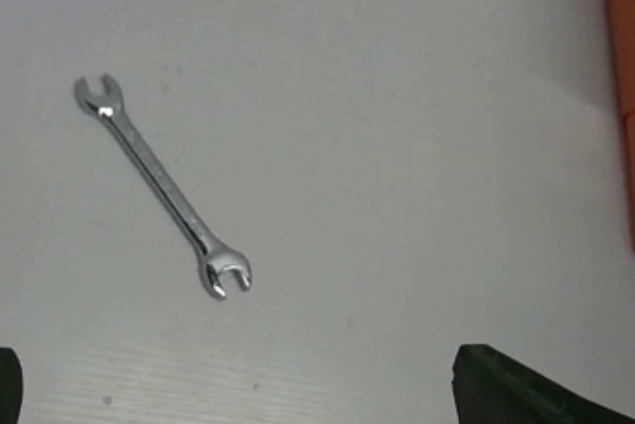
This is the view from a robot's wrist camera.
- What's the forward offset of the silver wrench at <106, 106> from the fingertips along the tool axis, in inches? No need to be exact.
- 9 in
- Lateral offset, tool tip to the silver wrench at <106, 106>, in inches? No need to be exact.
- 3 in left
